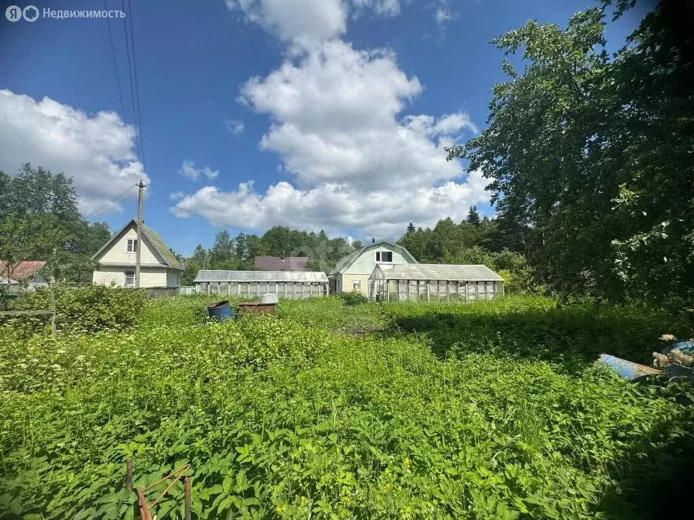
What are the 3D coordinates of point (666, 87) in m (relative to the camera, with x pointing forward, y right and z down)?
(4.68, 4.95, -2.68)

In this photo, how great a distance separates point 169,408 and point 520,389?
4713 mm

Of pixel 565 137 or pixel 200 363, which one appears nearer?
pixel 200 363

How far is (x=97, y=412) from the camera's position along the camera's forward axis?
330 cm

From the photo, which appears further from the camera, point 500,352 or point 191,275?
point 191,275

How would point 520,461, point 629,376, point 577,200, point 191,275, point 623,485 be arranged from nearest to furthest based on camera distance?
point 623,485 → point 520,461 → point 629,376 → point 577,200 → point 191,275

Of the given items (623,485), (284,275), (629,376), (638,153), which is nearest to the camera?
(623,485)

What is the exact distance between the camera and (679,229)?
4.70m

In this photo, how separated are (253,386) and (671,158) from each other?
24.9ft

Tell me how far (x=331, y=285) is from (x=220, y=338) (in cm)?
3006

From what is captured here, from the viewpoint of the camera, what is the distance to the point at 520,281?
1002 inches

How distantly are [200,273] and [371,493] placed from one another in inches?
1112

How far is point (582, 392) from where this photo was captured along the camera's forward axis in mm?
3926

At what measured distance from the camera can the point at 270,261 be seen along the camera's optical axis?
55844 millimetres

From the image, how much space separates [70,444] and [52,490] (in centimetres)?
68

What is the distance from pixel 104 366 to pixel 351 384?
4090mm

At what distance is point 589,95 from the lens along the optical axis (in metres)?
7.71

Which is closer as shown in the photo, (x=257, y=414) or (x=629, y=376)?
(x=257, y=414)

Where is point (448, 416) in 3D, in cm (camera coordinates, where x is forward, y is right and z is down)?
(359, 121, 186)

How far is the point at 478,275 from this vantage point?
23719mm

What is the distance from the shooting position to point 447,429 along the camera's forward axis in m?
3.27

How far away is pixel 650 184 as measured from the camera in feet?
17.2

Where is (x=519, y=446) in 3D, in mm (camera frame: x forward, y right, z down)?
(2904, 1658, 1794)
